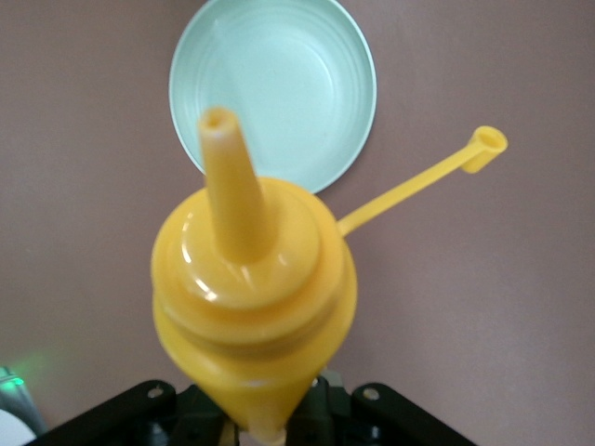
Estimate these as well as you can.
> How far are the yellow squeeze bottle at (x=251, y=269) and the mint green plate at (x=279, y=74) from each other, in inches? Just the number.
12.5
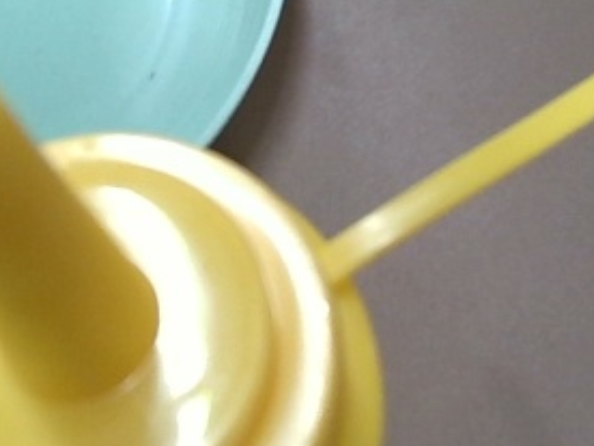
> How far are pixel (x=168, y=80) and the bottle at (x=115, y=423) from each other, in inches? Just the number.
6.9
